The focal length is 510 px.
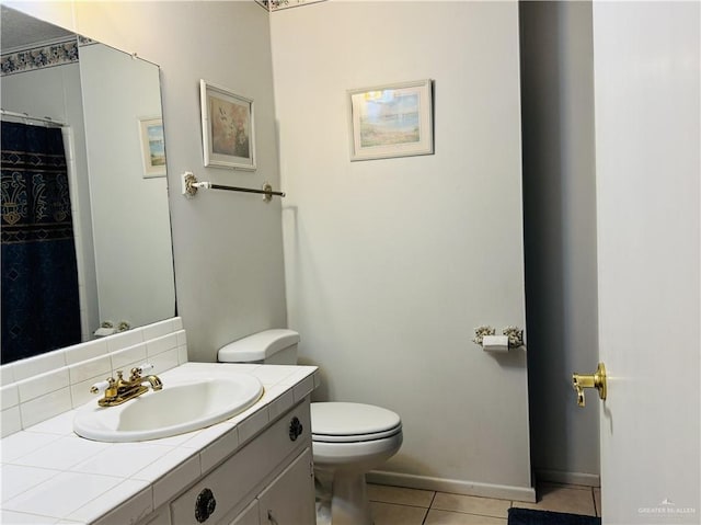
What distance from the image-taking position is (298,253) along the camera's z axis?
8.33ft

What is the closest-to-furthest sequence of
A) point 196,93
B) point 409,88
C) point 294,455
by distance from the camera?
point 294,455 → point 196,93 → point 409,88

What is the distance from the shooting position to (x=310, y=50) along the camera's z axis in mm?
2436

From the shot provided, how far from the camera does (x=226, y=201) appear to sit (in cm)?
209

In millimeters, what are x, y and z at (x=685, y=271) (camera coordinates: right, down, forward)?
(301, 8, 461)

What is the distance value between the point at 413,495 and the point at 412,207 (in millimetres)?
1327

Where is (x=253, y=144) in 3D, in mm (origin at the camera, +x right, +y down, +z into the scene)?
(-432, -527, 2291)

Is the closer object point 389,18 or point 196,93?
point 196,93

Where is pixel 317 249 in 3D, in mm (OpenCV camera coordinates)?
(-163, -64, 2510)

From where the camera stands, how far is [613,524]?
0.84 metres

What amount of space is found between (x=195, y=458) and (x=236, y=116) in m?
1.53

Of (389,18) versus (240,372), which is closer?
(240,372)

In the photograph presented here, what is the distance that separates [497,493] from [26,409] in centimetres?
194

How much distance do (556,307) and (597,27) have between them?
1748 mm

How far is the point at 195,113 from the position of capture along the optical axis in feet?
6.31

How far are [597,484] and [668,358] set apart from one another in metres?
2.27

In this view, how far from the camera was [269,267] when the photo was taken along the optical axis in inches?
95.6

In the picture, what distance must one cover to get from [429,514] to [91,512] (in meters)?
1.74

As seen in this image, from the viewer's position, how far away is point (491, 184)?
2.23m

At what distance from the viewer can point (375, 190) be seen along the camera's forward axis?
7.82 ft

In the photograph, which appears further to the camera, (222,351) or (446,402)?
(446,402)

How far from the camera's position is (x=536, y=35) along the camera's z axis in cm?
235

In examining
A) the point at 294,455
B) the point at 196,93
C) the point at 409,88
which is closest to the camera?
the point at 294,455
